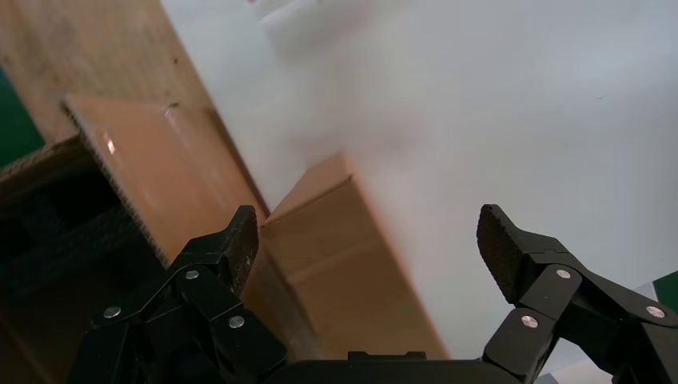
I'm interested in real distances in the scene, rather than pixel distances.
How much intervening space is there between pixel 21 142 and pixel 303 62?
0.834 metres

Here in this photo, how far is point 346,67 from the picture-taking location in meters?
0.370

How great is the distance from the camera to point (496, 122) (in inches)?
15.52

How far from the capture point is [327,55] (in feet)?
1.199

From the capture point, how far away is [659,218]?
0.435 metres

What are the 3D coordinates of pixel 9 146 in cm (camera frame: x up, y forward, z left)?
(11.7, 80.2, 76.8)

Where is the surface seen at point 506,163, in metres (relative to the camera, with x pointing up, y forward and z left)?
(0.038, 0.408, -0.196)

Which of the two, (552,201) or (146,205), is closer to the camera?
(146,205)

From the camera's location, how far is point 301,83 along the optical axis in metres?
0.371

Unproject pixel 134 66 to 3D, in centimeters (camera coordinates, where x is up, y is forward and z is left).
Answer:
(29.6, 78.4, 46.6)

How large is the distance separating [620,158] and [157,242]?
495 millimetres

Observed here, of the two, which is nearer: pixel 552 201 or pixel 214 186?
pixel 214 186

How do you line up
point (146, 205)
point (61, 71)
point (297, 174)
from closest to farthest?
point (146, 205), point (297, 174), point (61, 71)

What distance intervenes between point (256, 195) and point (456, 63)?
264mm

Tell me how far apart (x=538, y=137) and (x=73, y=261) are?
51.6cm

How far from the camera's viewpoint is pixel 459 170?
40.7 centimetres

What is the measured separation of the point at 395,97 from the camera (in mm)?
381

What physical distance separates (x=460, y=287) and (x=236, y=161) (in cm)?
32.0

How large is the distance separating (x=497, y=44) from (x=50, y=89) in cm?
93.3

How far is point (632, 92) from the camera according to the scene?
1.288ft

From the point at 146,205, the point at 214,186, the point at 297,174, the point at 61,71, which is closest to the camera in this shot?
the point at 146,205

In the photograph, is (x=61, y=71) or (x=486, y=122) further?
(x=61, y=71)

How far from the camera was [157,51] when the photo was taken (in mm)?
779
